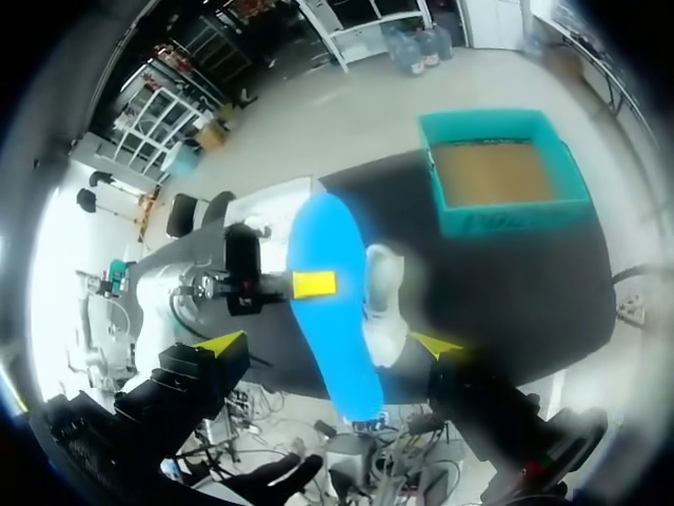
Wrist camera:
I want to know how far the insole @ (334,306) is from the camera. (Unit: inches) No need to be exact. about 8 in
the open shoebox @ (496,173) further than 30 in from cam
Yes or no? no
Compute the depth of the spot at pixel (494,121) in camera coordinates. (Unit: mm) about 398 mm
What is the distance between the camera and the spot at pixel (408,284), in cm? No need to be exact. about 53 cm
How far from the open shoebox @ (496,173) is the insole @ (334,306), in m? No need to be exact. about 0.60 m
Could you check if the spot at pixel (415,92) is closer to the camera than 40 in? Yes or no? no
